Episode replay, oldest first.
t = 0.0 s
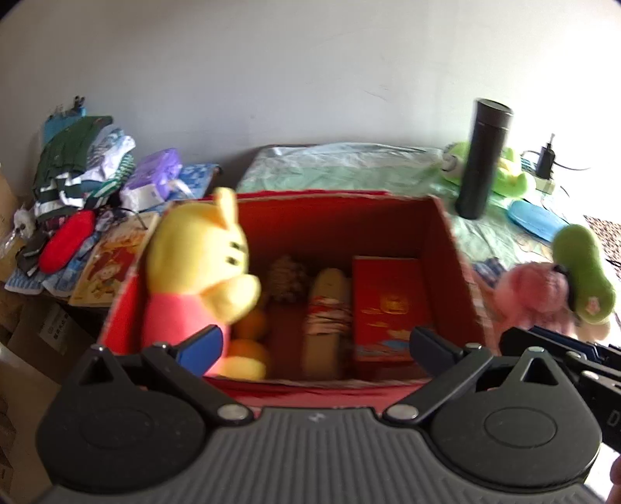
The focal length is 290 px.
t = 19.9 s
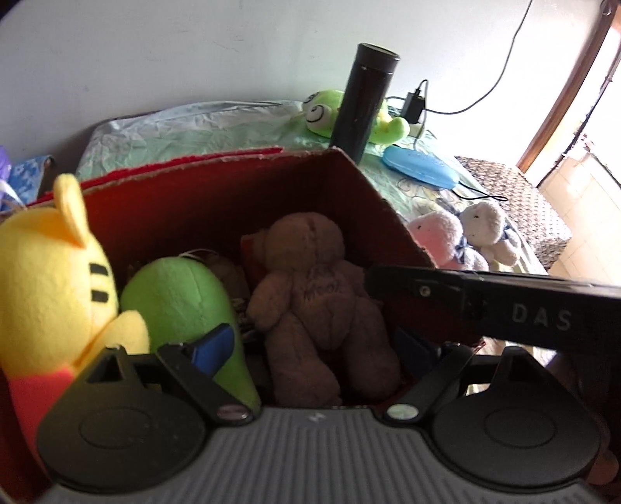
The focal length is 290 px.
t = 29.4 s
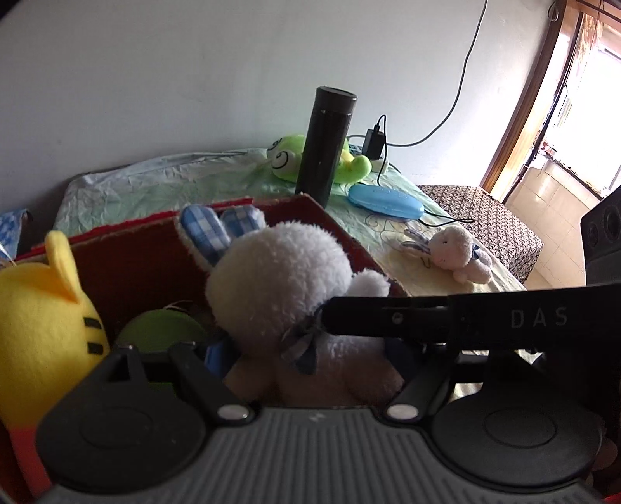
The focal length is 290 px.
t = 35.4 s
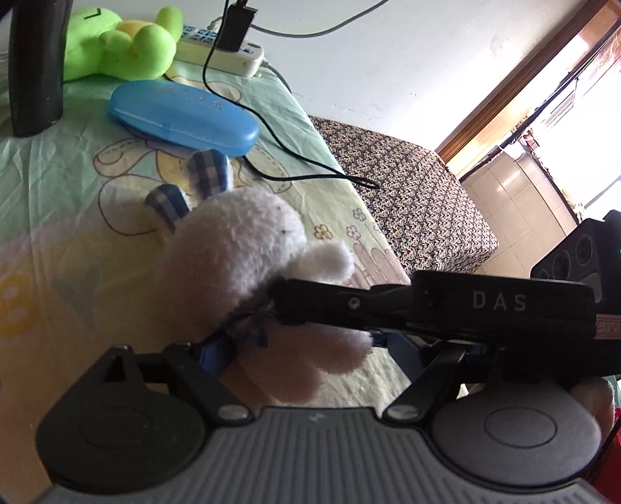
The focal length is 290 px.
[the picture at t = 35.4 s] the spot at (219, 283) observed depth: 4.7 inches
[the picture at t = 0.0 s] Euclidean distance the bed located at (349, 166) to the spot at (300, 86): 8.9 inches
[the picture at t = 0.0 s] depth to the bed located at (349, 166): 22.8 inches
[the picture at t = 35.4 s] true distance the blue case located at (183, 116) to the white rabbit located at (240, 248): 6.7 inches
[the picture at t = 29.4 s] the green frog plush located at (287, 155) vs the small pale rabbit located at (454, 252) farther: the green frog plush
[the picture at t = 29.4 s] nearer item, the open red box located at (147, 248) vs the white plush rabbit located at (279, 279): the white plush rabbit
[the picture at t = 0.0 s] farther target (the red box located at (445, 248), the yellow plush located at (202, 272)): the red box
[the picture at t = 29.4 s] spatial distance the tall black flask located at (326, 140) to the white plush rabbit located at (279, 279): 13.4 inches
